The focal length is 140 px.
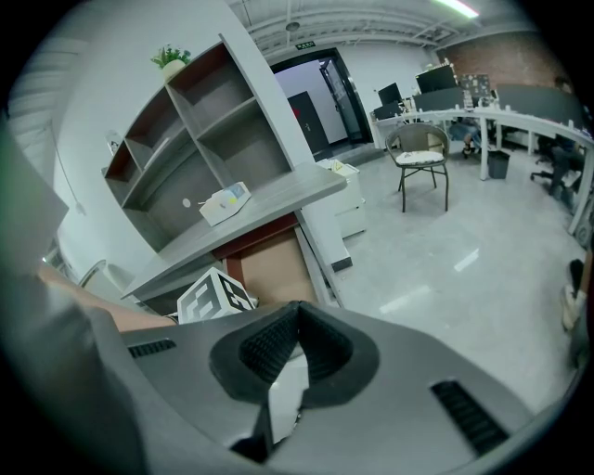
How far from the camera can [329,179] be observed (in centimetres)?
20.6

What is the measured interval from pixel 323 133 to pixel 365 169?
6.899ft

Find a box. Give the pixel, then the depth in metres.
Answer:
[224, 201], 0.278 metres

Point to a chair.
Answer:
(423,159)

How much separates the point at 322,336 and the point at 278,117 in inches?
25.09

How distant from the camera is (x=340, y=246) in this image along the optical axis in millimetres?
846

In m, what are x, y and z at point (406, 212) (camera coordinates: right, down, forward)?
(0.930, -0.197, 1.026)

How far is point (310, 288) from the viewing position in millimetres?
279

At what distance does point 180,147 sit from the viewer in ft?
1.390

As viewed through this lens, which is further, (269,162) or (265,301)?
(269,162)

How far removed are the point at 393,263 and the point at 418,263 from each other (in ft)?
0.490

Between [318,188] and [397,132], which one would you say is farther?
[397,132]

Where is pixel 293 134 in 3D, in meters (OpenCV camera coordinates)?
(-0.020, -0.401, 0.482)

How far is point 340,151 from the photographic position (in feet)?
9.463

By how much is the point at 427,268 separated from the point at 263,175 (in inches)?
39.61

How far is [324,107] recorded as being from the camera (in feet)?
9.119

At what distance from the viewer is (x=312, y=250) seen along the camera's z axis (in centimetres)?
28.2

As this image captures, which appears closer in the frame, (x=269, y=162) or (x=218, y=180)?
(x=218, y=180)

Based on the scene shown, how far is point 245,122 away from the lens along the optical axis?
17.35 inches
